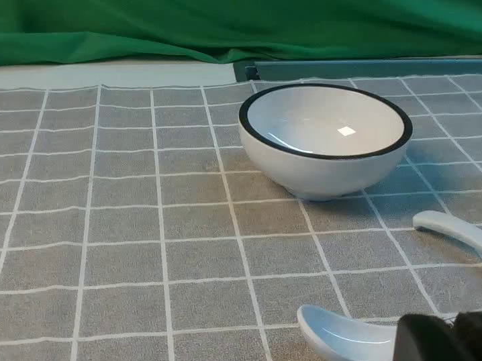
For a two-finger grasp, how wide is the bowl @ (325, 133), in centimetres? Somewhere near 10.4 centimetres.
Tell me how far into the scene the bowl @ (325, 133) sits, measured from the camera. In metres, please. 0.445 metres.
